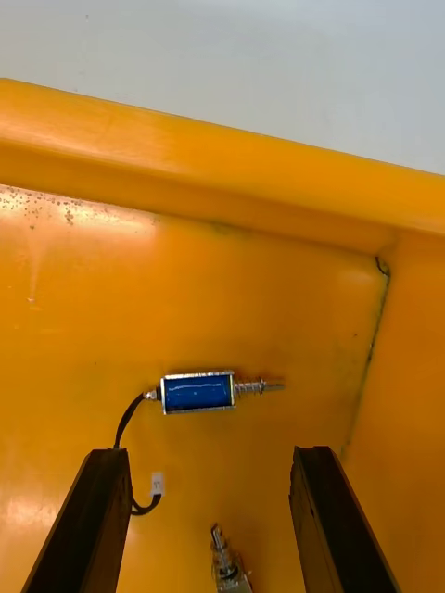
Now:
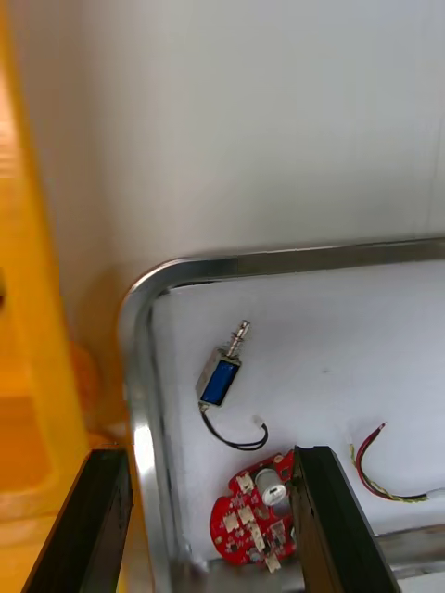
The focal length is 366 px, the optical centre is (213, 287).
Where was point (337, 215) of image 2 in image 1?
out of view
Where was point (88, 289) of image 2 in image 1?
out of view
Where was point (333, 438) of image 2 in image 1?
out of view
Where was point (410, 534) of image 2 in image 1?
out of view
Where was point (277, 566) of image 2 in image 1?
out of view
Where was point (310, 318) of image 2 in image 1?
out of view
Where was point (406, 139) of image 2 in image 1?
out of view
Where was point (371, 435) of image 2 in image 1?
out of view
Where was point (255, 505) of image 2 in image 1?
out of view
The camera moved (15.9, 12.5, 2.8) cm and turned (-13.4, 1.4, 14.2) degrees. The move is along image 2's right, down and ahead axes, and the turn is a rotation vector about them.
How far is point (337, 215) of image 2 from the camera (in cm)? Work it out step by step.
Same point in image 1: out of view, so can't triangulate
Depth ≈ 20.6 cm
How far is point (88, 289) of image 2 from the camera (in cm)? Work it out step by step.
Same point in image 1: out of view, so can't triangulate
Depth ≈ 19.8 cm
